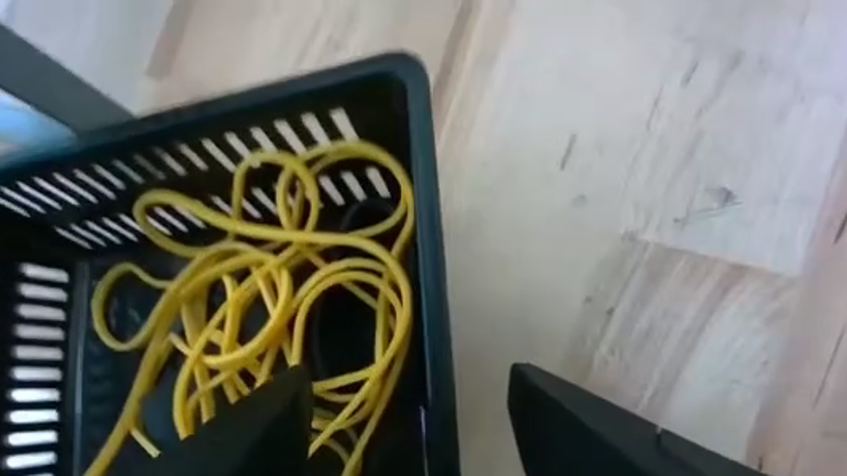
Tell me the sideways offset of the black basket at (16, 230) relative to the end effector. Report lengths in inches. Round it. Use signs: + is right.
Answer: -5
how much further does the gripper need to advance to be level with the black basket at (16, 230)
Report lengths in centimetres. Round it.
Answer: 5
